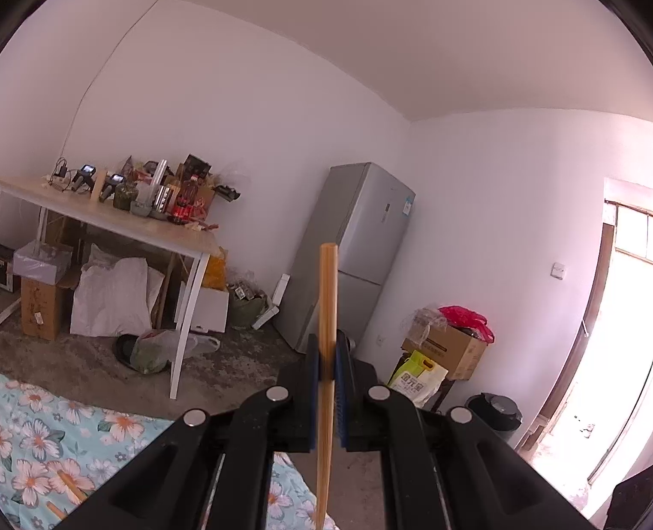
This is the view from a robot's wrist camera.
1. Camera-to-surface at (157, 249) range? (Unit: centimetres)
163
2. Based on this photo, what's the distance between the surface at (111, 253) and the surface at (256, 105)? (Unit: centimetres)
167
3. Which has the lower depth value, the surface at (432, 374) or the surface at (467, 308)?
surface at (432, 374)
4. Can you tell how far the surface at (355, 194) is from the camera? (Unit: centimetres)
198
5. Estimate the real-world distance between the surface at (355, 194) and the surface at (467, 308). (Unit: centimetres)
118
